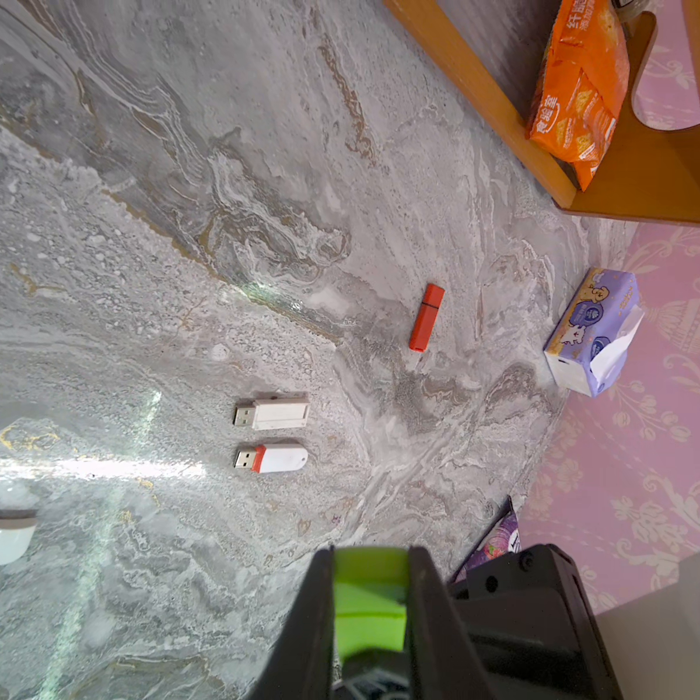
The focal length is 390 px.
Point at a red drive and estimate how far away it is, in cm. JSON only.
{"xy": [432, 297], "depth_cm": 33.4}
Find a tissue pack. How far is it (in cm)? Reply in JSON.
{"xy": [588, 346], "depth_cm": 48.2}
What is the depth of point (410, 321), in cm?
33.7
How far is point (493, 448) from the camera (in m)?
0.510
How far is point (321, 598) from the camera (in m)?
0.074
